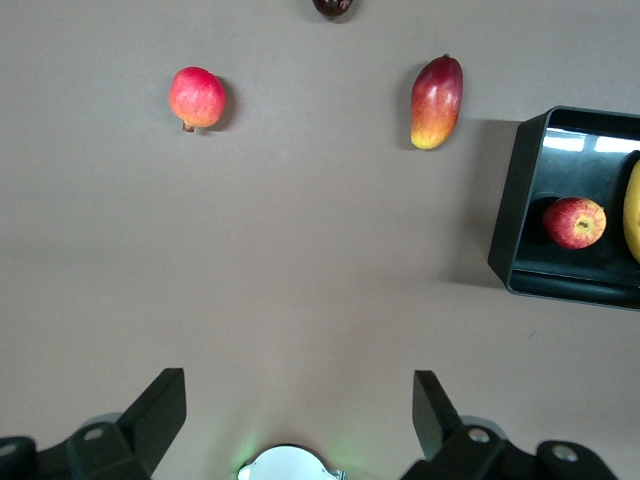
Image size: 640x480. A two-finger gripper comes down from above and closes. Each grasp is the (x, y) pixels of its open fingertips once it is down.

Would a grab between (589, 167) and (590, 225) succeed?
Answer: No

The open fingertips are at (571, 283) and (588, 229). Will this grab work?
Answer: No

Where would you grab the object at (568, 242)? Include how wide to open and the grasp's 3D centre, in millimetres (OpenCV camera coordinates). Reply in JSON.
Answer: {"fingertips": [[555, 250], [581, 191]], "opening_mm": 90, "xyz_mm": [352, -33, 554]}

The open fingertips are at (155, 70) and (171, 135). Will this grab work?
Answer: No

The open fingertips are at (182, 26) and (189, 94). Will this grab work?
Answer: No

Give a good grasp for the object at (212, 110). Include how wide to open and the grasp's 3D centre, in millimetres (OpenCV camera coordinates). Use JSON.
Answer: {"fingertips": [[193, 64], [199, 130]], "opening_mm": 89, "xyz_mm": [-179, -206, 544]}

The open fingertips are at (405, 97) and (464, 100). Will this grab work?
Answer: Yes

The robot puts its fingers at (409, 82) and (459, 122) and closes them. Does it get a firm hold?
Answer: Yes

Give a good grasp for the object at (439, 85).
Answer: [[404, 103], [465, 102]]

